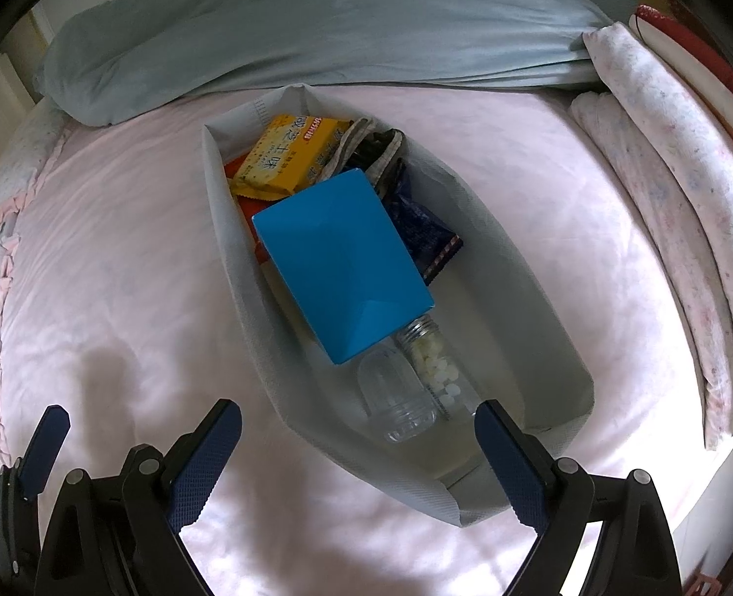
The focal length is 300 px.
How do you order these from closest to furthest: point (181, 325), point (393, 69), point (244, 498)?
point (244, 498) < point (181, 325) < point (393, 69)

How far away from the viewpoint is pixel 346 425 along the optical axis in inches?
7.64

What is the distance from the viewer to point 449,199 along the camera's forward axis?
20.2 centimetres

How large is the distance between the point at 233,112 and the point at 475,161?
269 mm

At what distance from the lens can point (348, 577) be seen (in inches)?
5.84

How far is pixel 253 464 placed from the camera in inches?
7.15

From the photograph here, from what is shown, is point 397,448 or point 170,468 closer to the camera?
point 170,468

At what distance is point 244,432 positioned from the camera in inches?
7.50

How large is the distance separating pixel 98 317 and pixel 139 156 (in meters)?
0.247

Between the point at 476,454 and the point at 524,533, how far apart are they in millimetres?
90

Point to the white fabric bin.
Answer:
[226, 252]

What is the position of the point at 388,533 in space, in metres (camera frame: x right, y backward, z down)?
(0.018, -0.165, 0.163)

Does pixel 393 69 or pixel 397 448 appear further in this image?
pixel 393 69

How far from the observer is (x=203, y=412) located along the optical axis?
0.194 m

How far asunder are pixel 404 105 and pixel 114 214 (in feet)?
1.294

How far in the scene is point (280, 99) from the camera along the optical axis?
256 mm

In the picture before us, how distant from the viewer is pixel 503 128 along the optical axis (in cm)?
34.0

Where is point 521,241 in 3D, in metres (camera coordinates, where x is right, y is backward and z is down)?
(0.149, -0.263, -0.057)
